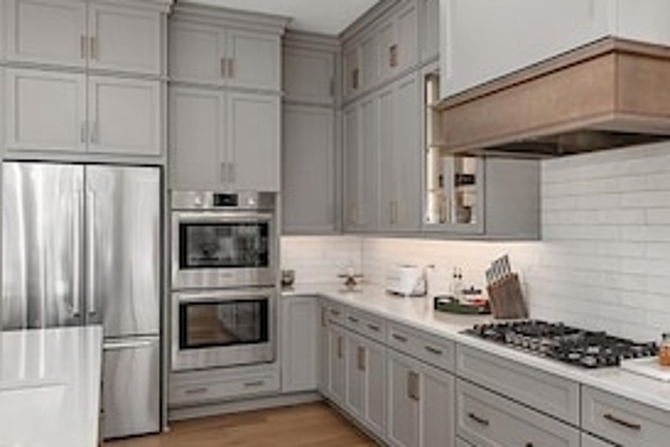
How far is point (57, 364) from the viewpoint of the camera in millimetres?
2696

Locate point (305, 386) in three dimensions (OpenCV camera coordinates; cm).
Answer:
(-19, 126, 540)

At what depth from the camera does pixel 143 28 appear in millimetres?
4818

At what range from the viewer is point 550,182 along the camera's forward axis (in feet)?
11.3

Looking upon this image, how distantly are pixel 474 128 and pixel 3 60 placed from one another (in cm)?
310

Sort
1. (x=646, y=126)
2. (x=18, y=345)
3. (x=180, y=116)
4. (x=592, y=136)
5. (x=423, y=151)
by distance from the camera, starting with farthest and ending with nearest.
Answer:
(x=180, y=116) → (x=423, y=151) → (x=18, y=345) → (x=592, y=136) → (x=646, y=126)

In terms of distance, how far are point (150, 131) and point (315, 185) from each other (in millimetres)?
1348

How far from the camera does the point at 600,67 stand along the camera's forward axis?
7.29ft

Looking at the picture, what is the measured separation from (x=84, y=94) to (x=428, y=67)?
7.22 ft

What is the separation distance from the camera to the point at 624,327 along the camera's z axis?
291 cm

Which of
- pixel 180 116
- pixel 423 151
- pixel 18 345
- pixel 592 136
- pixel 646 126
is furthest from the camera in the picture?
pixel 180 116

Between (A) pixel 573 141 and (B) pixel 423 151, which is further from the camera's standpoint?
(B) pixel 423 151

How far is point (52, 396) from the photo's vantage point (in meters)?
2.33

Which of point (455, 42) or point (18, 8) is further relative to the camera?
point (18, 8)

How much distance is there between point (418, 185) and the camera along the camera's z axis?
4307 mm

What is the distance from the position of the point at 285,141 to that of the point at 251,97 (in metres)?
0.48

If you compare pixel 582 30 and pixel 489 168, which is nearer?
pixel 582 30

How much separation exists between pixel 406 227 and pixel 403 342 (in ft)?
2.96

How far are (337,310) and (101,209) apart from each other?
5.53 feet

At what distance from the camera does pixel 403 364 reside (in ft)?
12.6

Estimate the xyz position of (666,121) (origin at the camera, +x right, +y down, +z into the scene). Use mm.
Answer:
(1123, -343, 2203)

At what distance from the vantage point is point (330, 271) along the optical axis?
5.87 metres

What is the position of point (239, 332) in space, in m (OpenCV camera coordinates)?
(-0.65, 0.80, 5.19)
